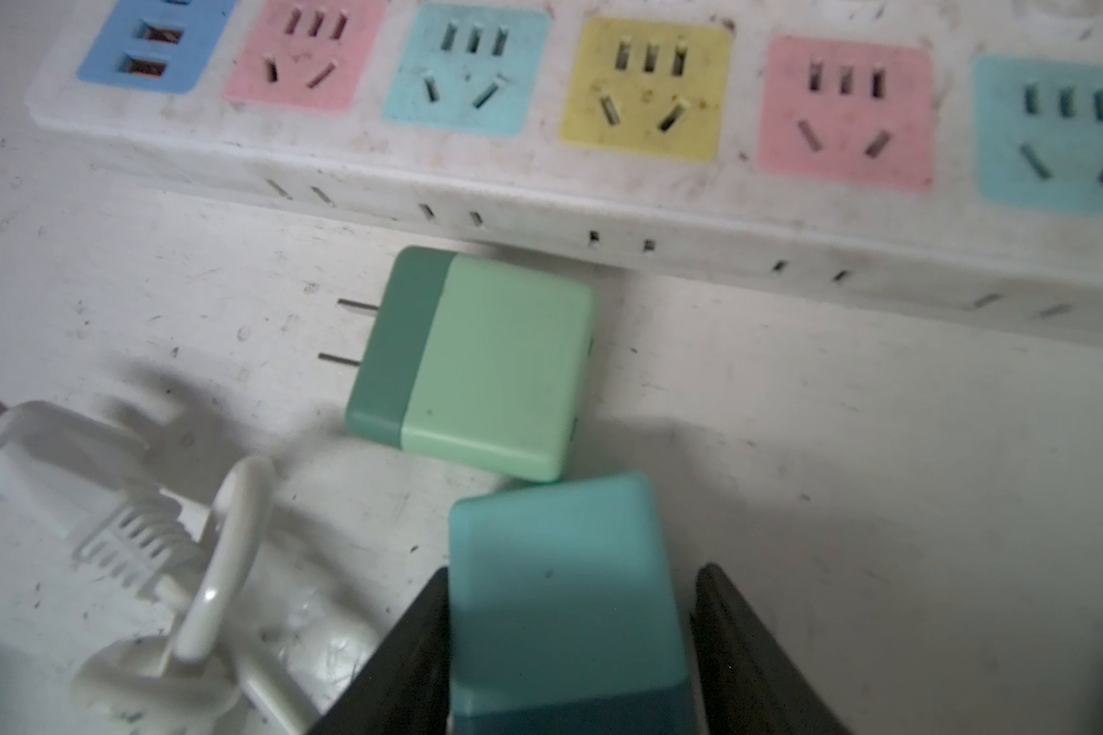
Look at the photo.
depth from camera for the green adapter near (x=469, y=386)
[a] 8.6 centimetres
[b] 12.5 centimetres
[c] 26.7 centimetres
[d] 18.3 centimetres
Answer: [a]
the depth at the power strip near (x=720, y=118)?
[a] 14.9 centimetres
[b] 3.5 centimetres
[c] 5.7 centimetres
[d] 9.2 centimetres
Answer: [d]
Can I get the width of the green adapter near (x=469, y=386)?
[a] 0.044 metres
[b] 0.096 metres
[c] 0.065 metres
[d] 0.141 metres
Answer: [a]
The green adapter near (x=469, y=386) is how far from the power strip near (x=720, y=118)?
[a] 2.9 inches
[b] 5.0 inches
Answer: [a]
